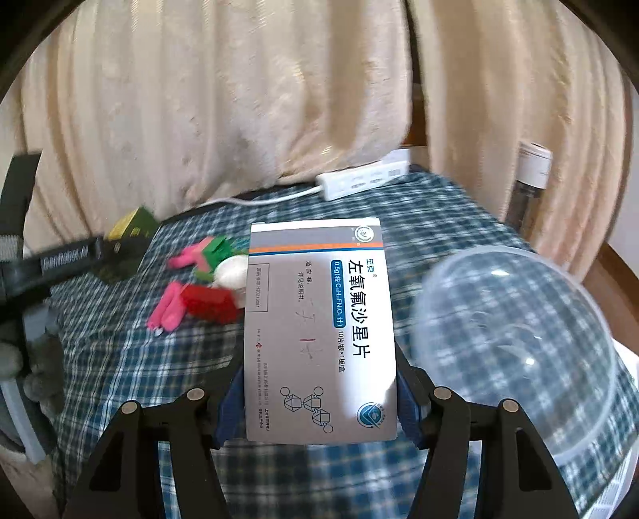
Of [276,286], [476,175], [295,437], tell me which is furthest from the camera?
[476,175]

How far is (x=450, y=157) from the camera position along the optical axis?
47.3cm

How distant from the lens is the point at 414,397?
0.244ft

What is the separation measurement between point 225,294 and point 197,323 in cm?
5.8

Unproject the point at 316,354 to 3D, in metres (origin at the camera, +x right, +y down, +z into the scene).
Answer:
(-0.002, 0.029, 0.094)

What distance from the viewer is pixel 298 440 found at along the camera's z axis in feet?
0.275

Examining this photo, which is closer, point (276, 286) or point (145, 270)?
point (276, 286)

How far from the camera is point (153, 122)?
1.110ft

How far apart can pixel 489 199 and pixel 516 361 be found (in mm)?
441

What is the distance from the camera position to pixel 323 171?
1.346 ft

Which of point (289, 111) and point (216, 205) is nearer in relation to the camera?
point (289, 111)

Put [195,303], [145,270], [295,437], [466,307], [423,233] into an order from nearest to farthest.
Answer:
[295,437] < [466,307] < [195,303] < [423,233] < [145,270]

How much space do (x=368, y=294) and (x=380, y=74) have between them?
367 mm

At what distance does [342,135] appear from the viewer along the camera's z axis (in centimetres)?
38.9

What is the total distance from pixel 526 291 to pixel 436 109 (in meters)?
0.427

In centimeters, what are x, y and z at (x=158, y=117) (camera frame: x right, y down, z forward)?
(-33.1, -33.2, 33.4)

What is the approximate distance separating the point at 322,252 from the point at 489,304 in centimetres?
20.0

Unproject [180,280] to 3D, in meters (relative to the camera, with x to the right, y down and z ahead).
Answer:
(-0.200, -0.001, 0.310)

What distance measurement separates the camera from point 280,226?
4.51 inches

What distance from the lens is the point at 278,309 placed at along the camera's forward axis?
3.99 inches

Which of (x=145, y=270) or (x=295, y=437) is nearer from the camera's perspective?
(x=295, y=437)

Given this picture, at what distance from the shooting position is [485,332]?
0.186 m

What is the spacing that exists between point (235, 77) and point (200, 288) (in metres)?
0.330
